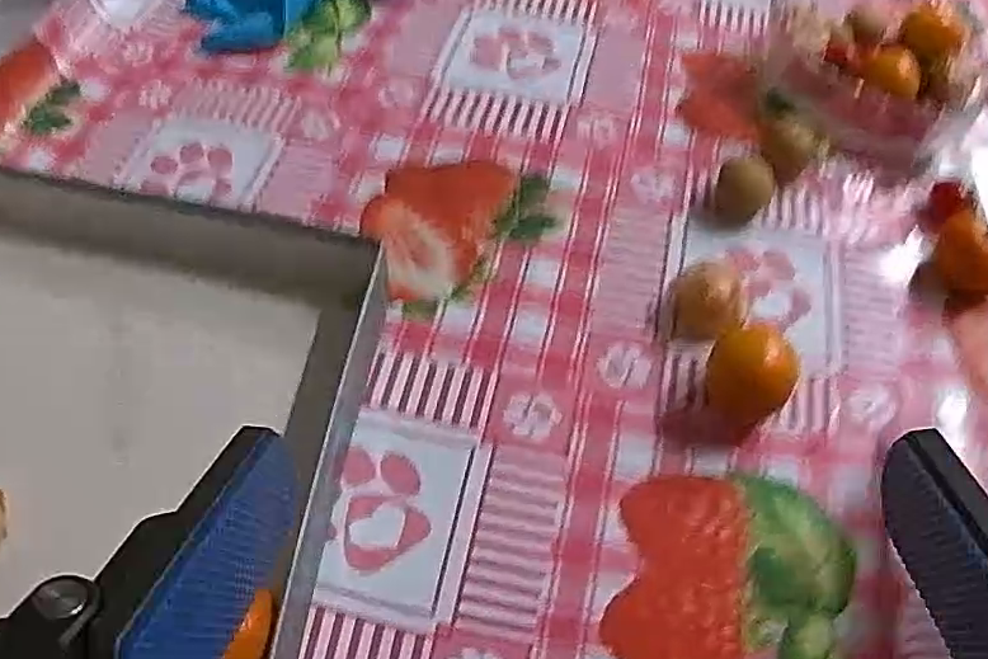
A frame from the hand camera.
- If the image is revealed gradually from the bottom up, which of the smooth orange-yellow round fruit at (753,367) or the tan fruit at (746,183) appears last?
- The tan fruit
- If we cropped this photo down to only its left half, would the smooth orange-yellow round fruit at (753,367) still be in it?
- No
